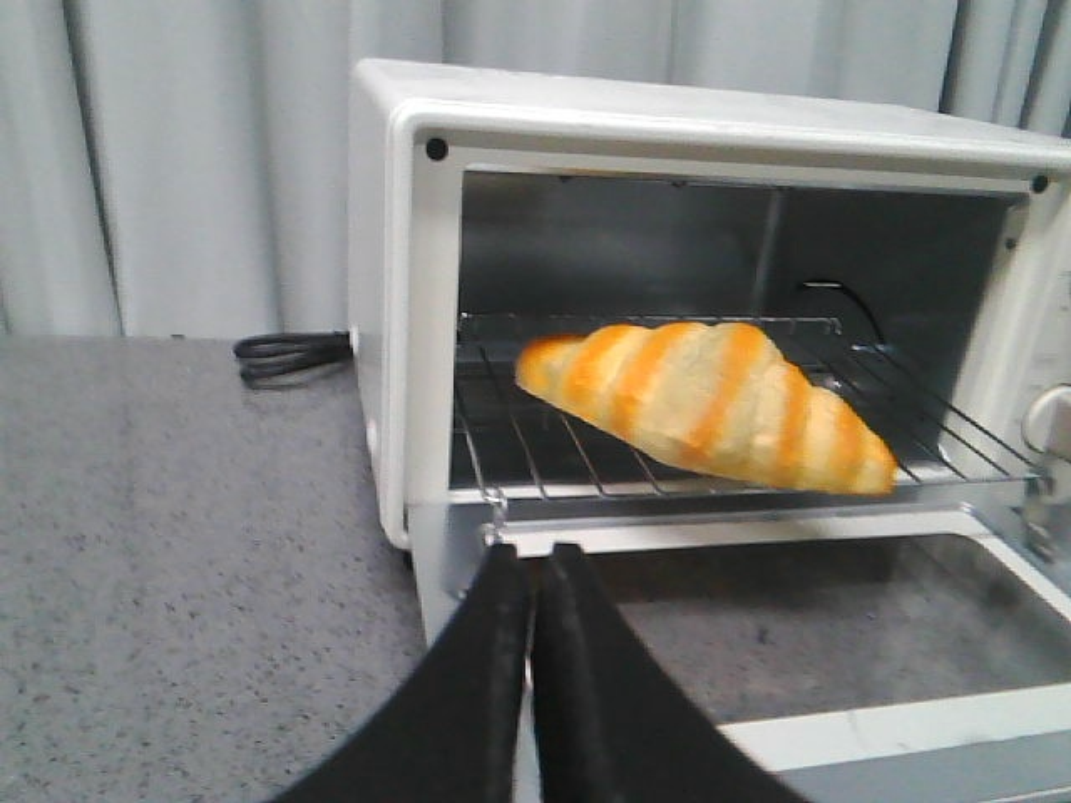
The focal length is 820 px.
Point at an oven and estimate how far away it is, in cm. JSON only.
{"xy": [876, 639], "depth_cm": 35.2}
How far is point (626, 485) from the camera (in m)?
0.381
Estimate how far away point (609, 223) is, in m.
0.538
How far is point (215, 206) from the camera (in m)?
0.576
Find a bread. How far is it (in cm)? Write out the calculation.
Location: (705, 397)
Endpoints: (517, 360), (864, 424)
Apparent size = √((864 − 517)² + (424 − 360)²) = 353 px
Actual size ≈ 14.3 cm
Depth = focal length × actual size / apparent size = 820 × 14.3 / 353 = 33.2 cm
